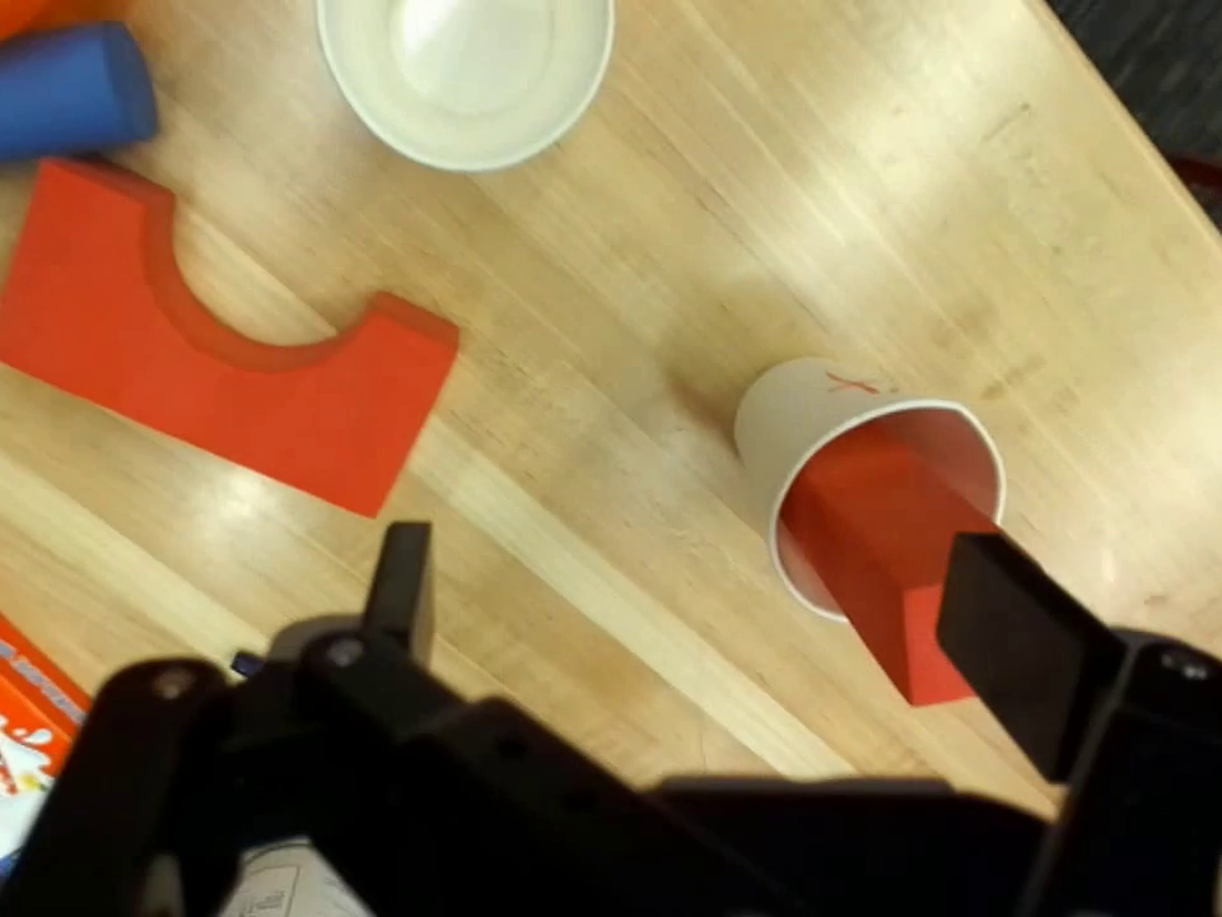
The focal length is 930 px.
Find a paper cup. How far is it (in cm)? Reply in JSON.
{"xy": [810, 399], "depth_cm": 33.0}
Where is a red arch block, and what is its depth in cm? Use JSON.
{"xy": [307, 412], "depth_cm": 34.1}
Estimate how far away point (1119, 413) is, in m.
0.39
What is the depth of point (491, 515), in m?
0.40
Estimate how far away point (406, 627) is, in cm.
12.4
